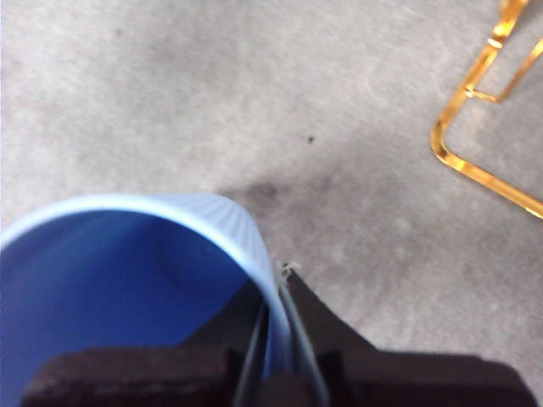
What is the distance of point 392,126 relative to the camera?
0.194 metres

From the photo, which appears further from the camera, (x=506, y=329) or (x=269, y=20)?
(x=269, y=20)

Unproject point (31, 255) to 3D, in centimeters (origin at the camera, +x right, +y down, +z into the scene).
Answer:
(-7.6, 1.6, 11.8)

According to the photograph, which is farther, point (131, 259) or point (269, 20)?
point (269, 20)

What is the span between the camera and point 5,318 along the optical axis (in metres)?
0.109

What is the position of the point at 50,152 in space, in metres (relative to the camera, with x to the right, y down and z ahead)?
(-0.148, -0.033, 0.250)

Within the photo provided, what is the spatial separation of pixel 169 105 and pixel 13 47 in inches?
5.42

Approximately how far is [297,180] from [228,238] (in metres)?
0.110

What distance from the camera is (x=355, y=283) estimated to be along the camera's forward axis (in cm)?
19.0

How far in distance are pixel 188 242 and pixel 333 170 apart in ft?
0.271

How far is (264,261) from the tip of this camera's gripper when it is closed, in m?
0.015

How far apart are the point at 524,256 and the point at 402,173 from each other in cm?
6.5

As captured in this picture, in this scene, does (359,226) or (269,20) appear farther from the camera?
(269,20)

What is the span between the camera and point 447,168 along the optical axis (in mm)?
185

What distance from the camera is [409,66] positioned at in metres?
0.194

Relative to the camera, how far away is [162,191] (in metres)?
0.225

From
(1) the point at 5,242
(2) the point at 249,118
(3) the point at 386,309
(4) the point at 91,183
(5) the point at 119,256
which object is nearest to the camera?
(1) the point at 5,242

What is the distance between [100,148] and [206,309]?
0.412 feet

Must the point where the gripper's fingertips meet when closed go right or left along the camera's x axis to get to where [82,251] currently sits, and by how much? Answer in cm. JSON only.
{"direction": "left", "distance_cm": 7.1}

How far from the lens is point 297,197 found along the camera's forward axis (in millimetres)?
203

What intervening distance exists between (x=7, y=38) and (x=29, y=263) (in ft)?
0.782

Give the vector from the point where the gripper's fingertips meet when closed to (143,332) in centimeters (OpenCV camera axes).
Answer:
(-5.5, 2.3, 3.2)

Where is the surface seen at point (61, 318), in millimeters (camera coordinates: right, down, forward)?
(-72, 39, 128)

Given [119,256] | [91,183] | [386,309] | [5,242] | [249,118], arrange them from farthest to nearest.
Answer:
[91,183], [249,118], [386,309], [119,256], [5,242]

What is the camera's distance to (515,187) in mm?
176

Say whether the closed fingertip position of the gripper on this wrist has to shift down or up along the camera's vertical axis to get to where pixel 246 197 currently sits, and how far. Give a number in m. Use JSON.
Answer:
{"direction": "up", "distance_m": 0.032}

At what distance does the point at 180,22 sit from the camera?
234 millimetres
